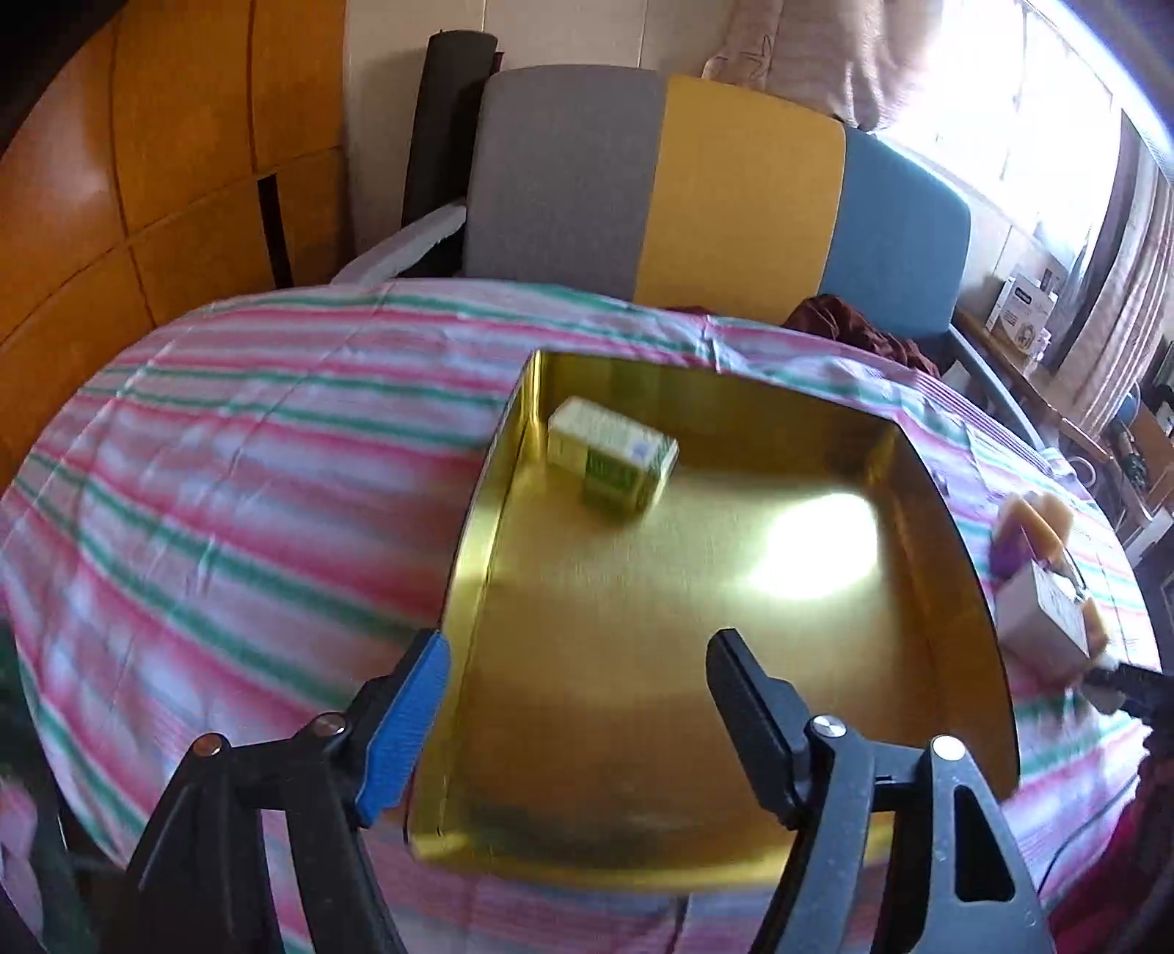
Q1. The gold tray near (941, 517) would fall on which page of a book spread, left or right, if the image is printed as-is?
(A) right
(B) left
A1. (A)

Q2. Does the gold tray near (941, 517) come before or after the image centre in a left-to-right scan?
(A) after
(B) before
A2. (A)

